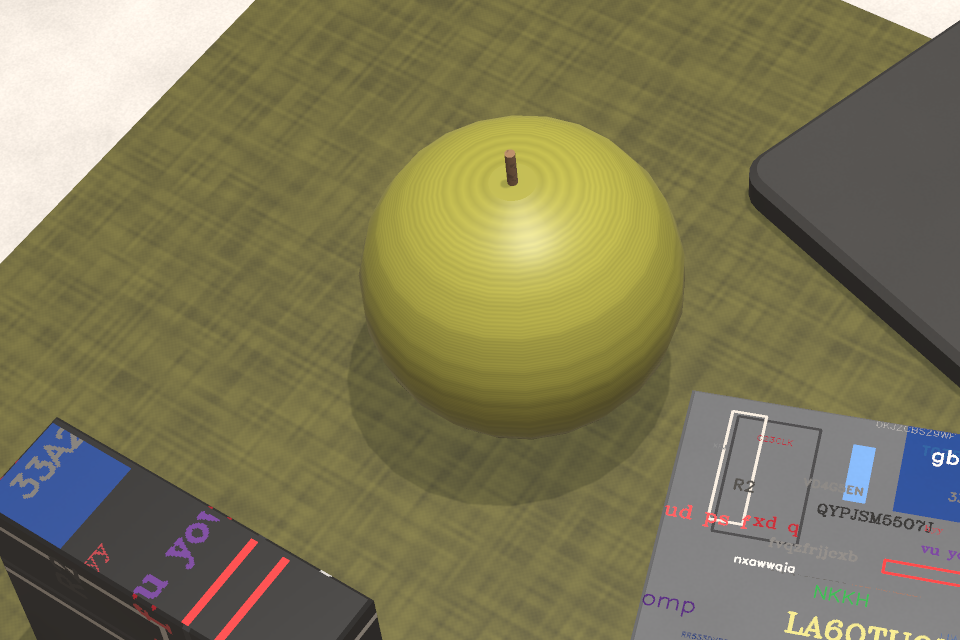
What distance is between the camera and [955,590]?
51.1 centimetres

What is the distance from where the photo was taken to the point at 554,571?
603 millimetres

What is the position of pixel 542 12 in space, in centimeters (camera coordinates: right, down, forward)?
(1.8, -8.7, 71.1)

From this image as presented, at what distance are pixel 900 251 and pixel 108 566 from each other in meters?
0.225

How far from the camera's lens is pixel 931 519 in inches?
20.52

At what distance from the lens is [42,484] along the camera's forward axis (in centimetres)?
54.1

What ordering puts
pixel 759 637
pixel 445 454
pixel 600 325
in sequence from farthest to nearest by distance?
pixel 445 454 > pixel 600 325 > pixel 759 637

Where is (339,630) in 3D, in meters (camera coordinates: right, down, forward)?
(-0.029, 0.063, 0.515)

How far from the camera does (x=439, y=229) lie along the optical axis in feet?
1.901

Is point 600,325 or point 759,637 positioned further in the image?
point 600,325

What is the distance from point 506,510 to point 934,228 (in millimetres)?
132

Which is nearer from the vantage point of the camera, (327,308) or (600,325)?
(600,325)

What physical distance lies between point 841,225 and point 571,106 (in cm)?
8.9

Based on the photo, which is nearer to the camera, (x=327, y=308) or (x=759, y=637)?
(x=759, y=637)

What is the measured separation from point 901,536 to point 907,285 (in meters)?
0.125

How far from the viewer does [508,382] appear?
22.85 inches

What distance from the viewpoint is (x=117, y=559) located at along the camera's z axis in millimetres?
529

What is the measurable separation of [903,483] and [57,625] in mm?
192

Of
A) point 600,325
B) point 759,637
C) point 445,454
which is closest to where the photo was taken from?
point 759,637

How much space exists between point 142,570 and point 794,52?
263mm

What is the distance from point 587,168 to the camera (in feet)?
1.922

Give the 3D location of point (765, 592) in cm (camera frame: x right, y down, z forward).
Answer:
(5.8, 5.6, 51.4)

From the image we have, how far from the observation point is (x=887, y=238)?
25.17 inches
